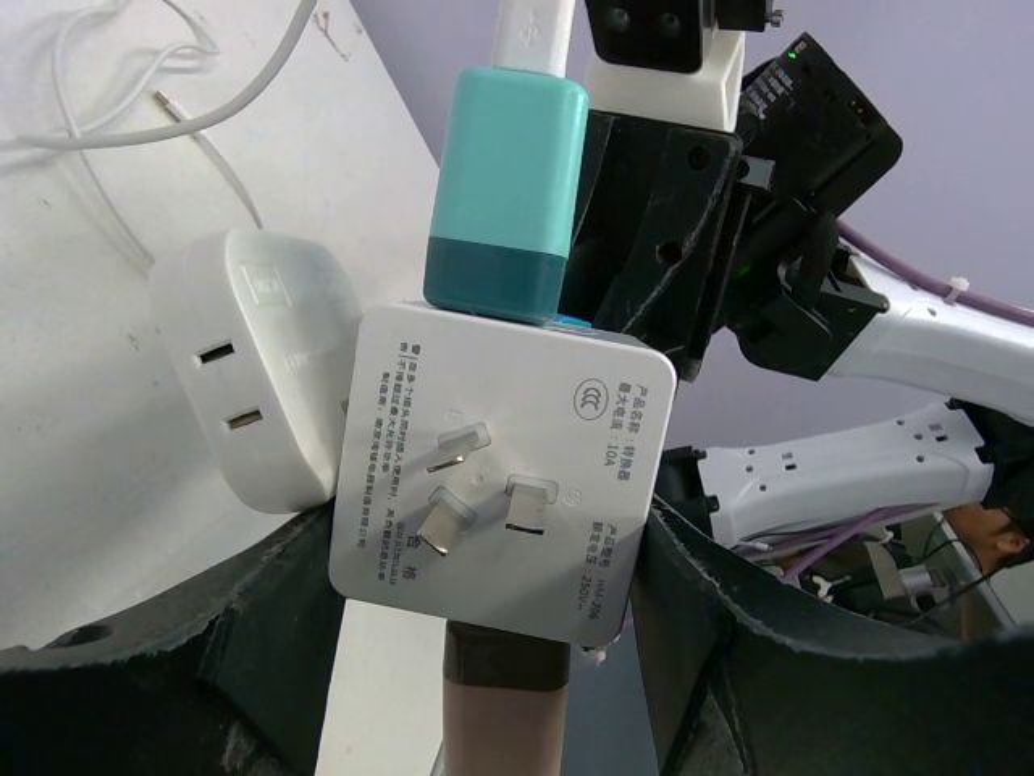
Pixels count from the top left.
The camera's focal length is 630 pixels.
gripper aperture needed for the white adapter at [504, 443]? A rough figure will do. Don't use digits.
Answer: Six centimetres
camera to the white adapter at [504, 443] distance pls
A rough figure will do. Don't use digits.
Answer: Twelve centimetres
